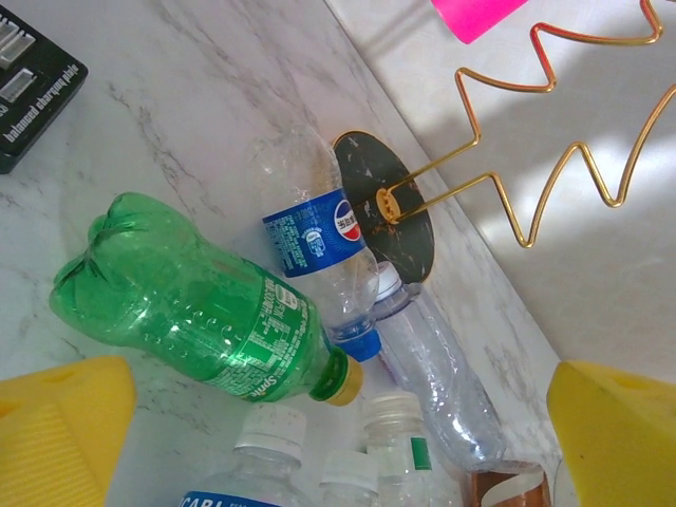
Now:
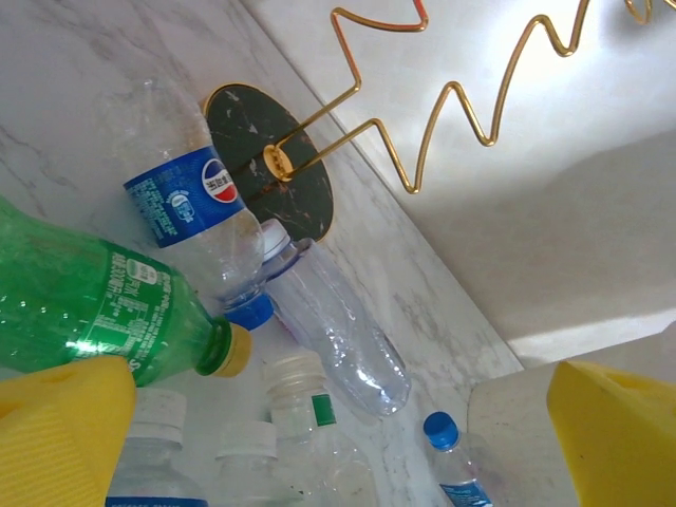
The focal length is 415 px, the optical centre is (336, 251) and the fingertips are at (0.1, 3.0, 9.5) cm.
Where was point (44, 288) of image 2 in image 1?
[215, 303]
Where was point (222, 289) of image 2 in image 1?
[338, 321]
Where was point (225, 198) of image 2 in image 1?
[351, 236]
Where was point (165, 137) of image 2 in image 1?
[305, 178]
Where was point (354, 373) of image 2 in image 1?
[450, 423]
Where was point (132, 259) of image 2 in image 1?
[278, 285]
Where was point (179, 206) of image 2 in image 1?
[312, 241]
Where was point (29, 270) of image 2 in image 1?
[206, 287]
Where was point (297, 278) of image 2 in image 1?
[405, 320]
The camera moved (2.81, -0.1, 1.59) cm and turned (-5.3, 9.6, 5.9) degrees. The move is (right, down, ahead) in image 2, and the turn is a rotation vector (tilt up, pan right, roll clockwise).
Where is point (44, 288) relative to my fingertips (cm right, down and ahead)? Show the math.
In image 1: (215, 303)
Lens distortion: small
Corrected for the turn = (215, 303) rotated by (5.3, -9.6, -5.9) degrees = (141, 283)
Parallax in x = 141 - 44 = 97 px
Pixels from centre = 141 - 336 = -195 px
Depth = (focal length * move right - pixels from centre * move ahead) / parallax = (415 * 2.81 - (-195) * 1.59) / 97 = (1166.15 - (-310.05)) / 97 = 1476.2 / 97 = 15.2 cm
Right of the camera = (x - centre x) * depth / focal length = (44 - 336) * 15.2 / 415 = -10.7 cm
Down from the camera = (y - centre y) * depth / focal length = (288 - 251) * 15.2 / 415 = 1.4 cm
From the fingertips = (right, down, depth) - fingertips = (-10.7, 1.4, 15.2) - (0.1, 3.0, 9.5) = (-10.8, -1.6, 5.7) cm
If I closed now, would that point be between the fingertips? no
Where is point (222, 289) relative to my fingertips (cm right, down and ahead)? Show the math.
In image 1: (338, 321)
Lens distortion: small
Corrected for the turn = (338, 321) rotated by (5.3, -9.6, -5.9) degrees = (274, 286)
Parallax in x = 274 - 222 = 52 px
Pixels from centre = 274 - 336 = -62 px
Depth = (focal length * move right - pixels from centre * move ahead) / parallax = (415 * 2.81 - (-62) * 1.59) / 52 = (1166.15 - (-98.58)) / 52 = 1264.73 / 52 = 24.3 cm
Right of the camera = (x - centre x) * depth / focal length = (222 - 336) * 24.3 / 415 = -6.7 cm
Down from the camera = (y - centre y) * depth / focal length = (289 - 251) * 24.3 / 415 = 2.2 cm
From the fingertips = (right, down, depth) - fingertips = (-6.7, 2.2, 24.3) - (0.1, 3.0, 9.5) = (-6.8, -0.8, 14.8) cm
If I closed now, would that point be between the fingertips? no
